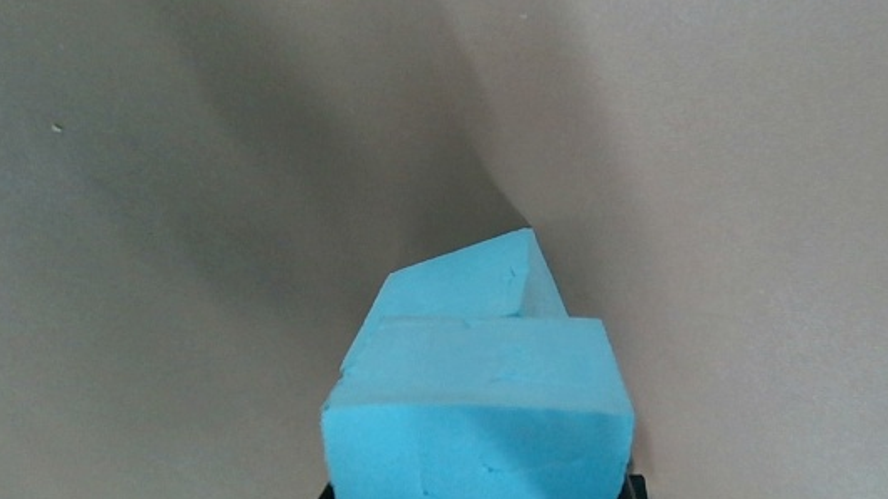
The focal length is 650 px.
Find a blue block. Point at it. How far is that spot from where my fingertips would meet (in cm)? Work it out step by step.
Where the fingertips would meet: at (483, 491), depth: about 16.4 cm
Blue block: at (479, 419), depth: about 12.1 cm
Ahead = object depth - fingertip depth = 12.1 - 16.4 = -4.3 cm
Right of the fingertips: about 0.2 cm
Down from the fingertips: about -3.0 cm
Distance = sqrt(ahead^2 + right^2 + down^2) = sqrt((-4.3)^2 + 0.2^2 + (-3.0)^2) = 5.2 cm
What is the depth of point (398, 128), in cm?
22.6
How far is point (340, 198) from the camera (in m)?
0.238
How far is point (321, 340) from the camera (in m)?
0.266
